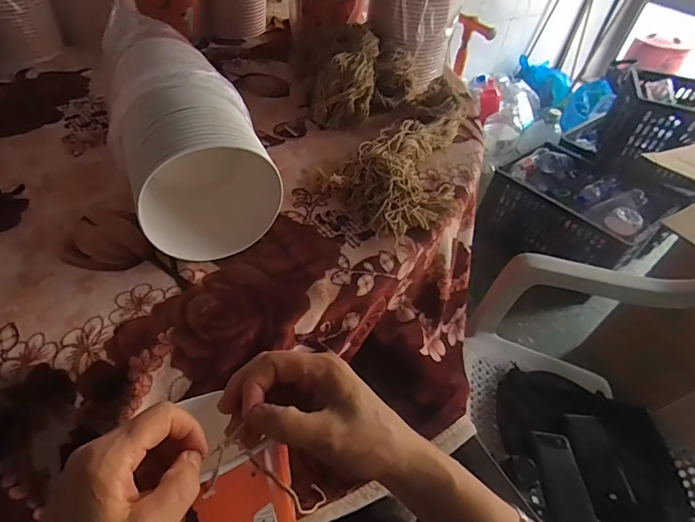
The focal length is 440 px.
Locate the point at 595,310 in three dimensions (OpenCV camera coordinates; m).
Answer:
(0.823, 0.167, 1.603)

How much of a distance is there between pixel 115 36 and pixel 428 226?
575mm

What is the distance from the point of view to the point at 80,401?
43.0 centimetres

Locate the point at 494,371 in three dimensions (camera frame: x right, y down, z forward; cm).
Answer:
(28.3, 21.7, 90.9)

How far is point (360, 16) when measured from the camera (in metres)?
0.944

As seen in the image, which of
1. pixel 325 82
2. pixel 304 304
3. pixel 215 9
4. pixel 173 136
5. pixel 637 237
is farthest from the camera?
pixel 637 237

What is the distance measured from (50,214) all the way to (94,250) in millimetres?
103

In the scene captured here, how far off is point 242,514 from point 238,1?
1.086 m

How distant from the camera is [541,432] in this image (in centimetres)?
83.7

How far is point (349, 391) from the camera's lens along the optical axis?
0.932 feet

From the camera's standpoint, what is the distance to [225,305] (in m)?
0.489

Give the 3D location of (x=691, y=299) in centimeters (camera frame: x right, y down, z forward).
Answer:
(56.1, 6.4, 80.5)

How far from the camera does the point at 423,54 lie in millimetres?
864

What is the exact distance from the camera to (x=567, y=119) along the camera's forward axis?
2.156 meters

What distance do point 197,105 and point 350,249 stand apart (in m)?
0.259

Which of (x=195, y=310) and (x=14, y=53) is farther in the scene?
(x=14, y=53)

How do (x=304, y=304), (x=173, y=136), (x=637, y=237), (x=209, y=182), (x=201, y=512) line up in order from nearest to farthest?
(x=201, y=512) < (x=173, y=136) < (x=304, y=304) < (x=209, y=182) < (x=637, y=237)

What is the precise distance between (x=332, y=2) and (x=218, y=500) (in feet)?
3.133

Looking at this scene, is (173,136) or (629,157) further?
(629,157)

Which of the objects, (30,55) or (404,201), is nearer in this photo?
(404,201)

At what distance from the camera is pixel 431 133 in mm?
732

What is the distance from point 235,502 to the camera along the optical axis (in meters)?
0.275

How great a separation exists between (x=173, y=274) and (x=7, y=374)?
19.8 centimetres
